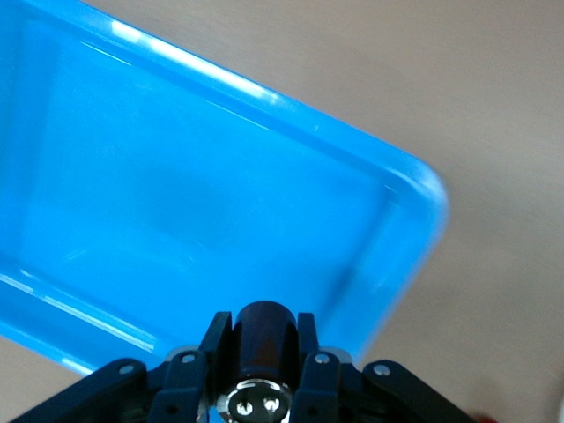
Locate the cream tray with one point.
cream tray not visible
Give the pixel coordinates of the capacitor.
<264, 337>
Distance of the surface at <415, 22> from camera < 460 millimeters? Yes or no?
yes
